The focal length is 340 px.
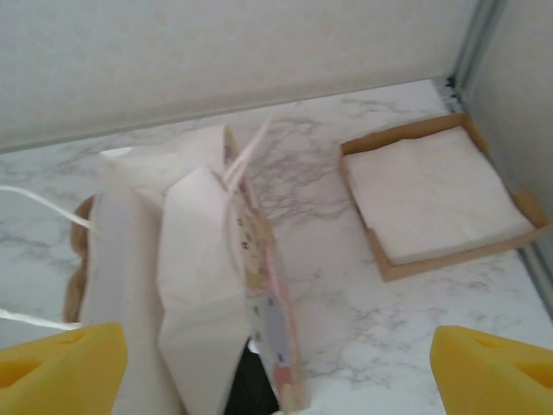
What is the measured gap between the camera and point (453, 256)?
0.422m

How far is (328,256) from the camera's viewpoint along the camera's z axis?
49.0 centimetres

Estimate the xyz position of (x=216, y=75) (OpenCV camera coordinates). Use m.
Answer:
(-0.109, -0.246, 0.619)

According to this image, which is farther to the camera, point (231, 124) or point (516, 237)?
point (231, 124)

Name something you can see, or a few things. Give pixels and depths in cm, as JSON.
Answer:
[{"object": "takeout coffee", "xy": [248, 382], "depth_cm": 28.8}]

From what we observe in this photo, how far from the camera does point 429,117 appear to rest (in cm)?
59.4

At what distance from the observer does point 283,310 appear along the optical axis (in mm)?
261

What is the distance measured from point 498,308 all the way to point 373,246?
6.68 inches

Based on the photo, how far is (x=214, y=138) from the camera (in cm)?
26.9

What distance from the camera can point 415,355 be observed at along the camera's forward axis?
1.347 ft

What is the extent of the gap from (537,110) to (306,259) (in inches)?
15.45

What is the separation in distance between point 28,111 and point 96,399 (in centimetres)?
76.1

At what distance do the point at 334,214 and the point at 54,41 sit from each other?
522 millimetres

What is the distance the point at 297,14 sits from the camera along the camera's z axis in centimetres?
53.3

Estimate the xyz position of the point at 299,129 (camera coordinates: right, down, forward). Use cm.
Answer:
(4.2, -14.8, 62.1)

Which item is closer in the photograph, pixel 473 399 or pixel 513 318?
pixel 473 399

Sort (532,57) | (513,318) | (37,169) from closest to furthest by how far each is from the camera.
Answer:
(513,318), (532,57), (37,169)

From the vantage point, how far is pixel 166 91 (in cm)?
63.8
